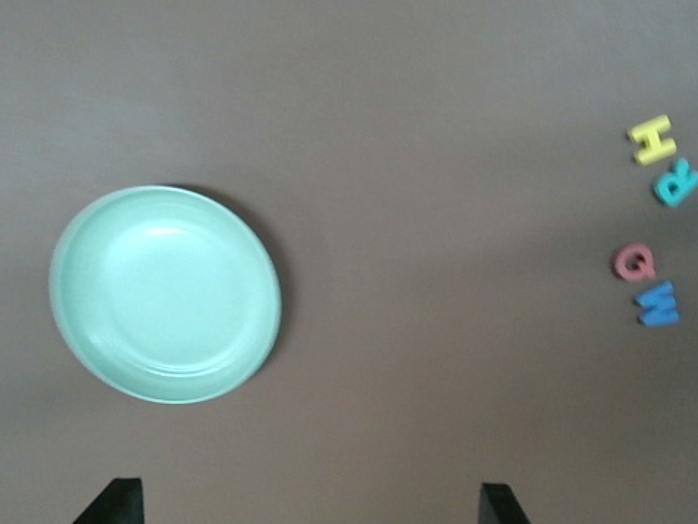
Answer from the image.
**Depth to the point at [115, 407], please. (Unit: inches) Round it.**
Close to 21 inches.

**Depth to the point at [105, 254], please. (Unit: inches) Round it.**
Close to 20 inches.

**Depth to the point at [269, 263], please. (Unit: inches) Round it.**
Close to 19 inches.

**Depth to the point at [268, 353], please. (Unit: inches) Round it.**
Close to 21 inches.

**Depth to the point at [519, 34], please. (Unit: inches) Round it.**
Close to 19 inches.

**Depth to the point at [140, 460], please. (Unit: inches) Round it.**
Close to 22 inches.

